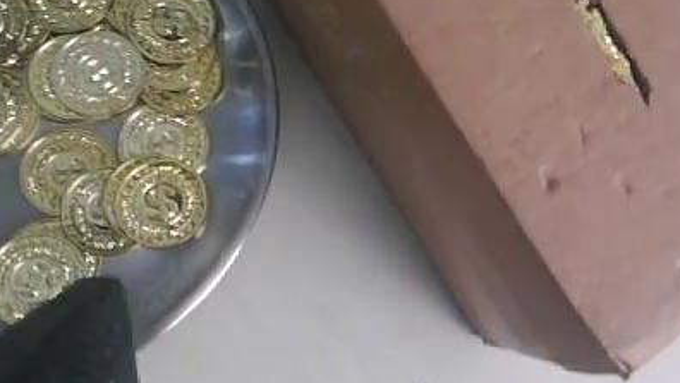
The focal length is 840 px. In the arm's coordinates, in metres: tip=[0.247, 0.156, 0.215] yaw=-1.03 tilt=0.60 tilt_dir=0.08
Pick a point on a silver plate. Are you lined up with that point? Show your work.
Silver plate: pixel (169, 282)
Spot straight below the gripper: (243, 269)
Error right in the picture ≈ -0.028 m
Error up in the picture ≈ -0.004 m
Picture right, in the arm's axes = (cos(yaw), sin(yaw)) = (cos(-1.03), sin(-1.03)) = (0.515, -0.857)
Picture up, in the arm's axes = (-sin(yaw), cos(yaw)) = (0.857, 0.515)
Move = error right * picture right + error up * picture up = -0.028 * (0.515, -0.857) + (-0.004) * (0.857, 0.515) = (-0.018, 0.022) m
New position = tip + move = (0.247, 0.156) + (-0.018, 0.022) = (0.229, 0.178) m
Length of the move = sqrt((-0.018)^2 + 0.022^2) = 0.028 m
Lined up (within 0.02 m)? 0.028 >= 0.02, so no
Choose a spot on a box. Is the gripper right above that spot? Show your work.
Box: pixel (576, 91)
Spot straight below the gripper: (243, 269)
Error right in the picture ≈ 0.095 m
Error up in the picture ≈ 0.062 m
Picture right, in the arm's axes = (cos(yaw), sin(yaw)) = (cos(-1.03), sin(-1.03)) = (0.515, -0.857)
Picture up, in the arm's axes = (-sin(yaw), cos(yaw)) = (0.857, 0.515)
Move = error right * picture right + error up * picture up = 0.095 * (0.515, -0.857) + 0.062 * (0.857, 0.515) = (0.102, -0.049) m
New position = tip + move = (0.247, 0.156) + (0.102, -0.049) = (0.349, 0.107) m
Length of the move = sqrt(0.102^2 + (-0.049)^2) = 0.113 m
Lined up (within 0.02 m)? 0.113 >= 0.02, so no
